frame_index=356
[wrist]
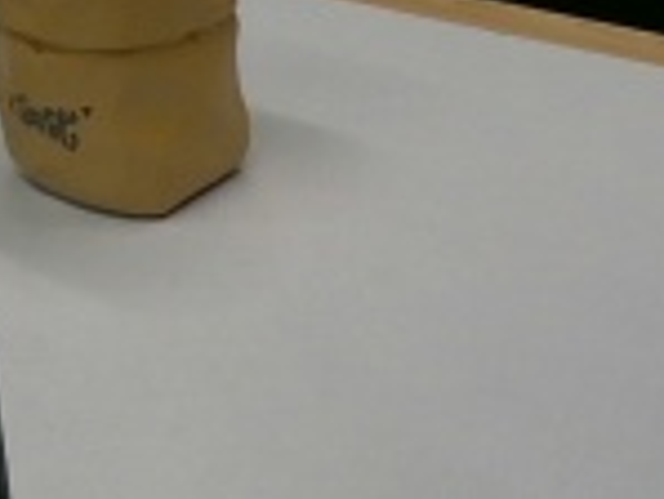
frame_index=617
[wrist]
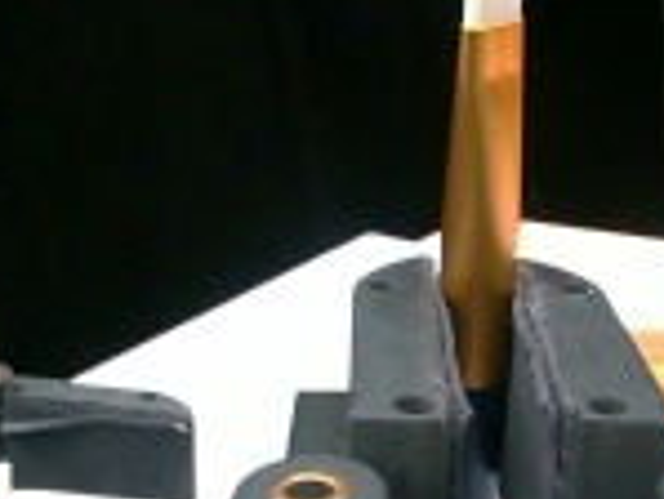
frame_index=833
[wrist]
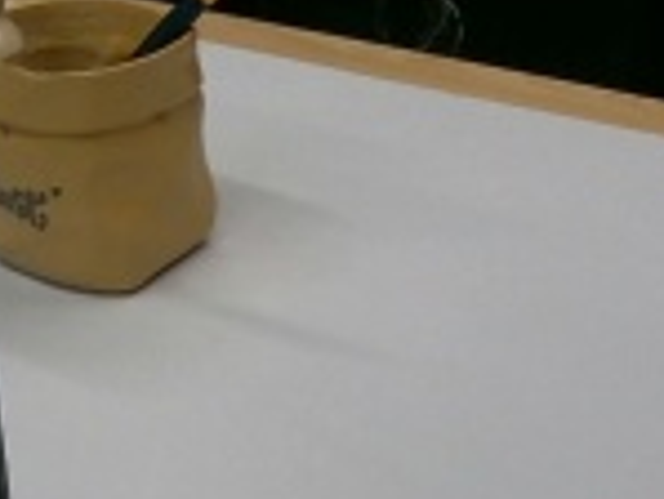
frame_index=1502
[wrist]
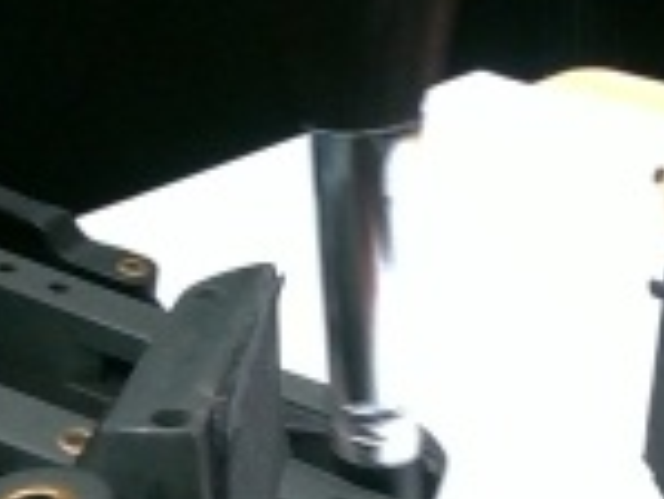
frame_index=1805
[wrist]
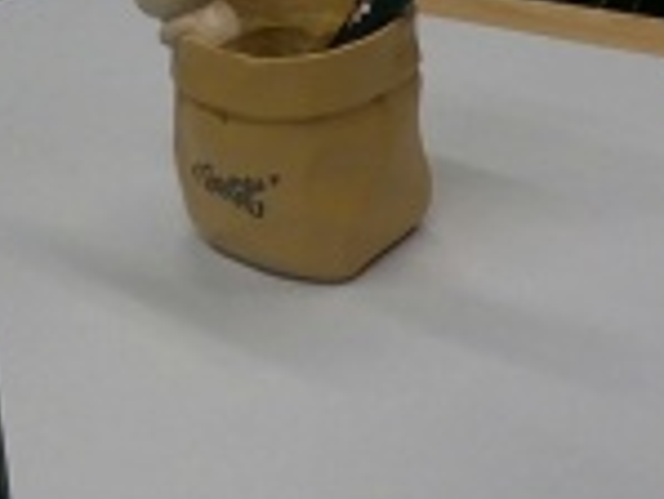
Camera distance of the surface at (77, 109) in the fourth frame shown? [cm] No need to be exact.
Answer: About 129 centimetres.
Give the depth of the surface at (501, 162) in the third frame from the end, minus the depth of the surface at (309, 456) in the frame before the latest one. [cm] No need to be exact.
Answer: 26 centimetres.
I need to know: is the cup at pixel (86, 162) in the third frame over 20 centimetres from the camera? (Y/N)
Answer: Y.
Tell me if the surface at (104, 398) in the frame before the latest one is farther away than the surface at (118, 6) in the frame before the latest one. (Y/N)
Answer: N.
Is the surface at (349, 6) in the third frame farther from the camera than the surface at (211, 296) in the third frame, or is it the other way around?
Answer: The surface at (349, 6) in the third frame.
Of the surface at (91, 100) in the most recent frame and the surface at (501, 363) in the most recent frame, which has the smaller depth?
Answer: The surface at (501, 363) in the most recent frame.
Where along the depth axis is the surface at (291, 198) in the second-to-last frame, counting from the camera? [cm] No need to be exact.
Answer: About 49 centimetres.
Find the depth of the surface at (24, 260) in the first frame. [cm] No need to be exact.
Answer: About 30 centimetres.
